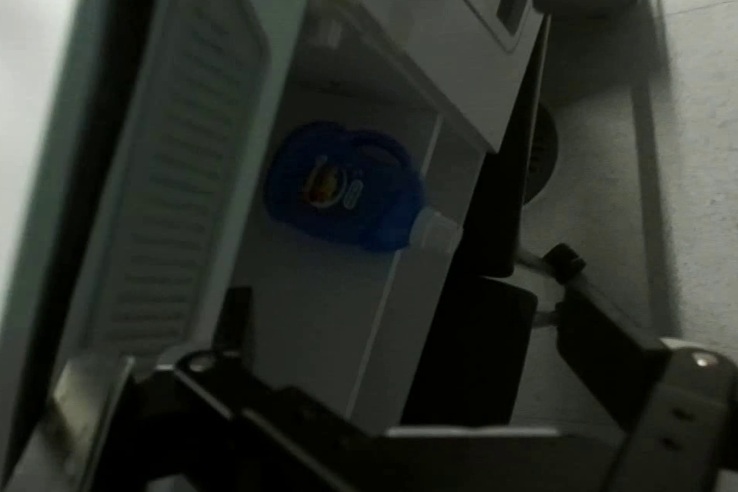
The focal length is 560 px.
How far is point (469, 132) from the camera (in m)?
0.40
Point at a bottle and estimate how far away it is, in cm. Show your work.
Position in the image: (345, 192)
Opposite edges: (354, 244), (381, 133)
Size in the image = √((381 − 354)² + (244 − 133)²) = 114 px
Actual size ≈ 7.1 cm
Depth = focal length × actual size / size in the image = 560 × 7.1 / 114 = 34.9 cm
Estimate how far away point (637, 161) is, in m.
0.88
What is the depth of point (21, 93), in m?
0.13
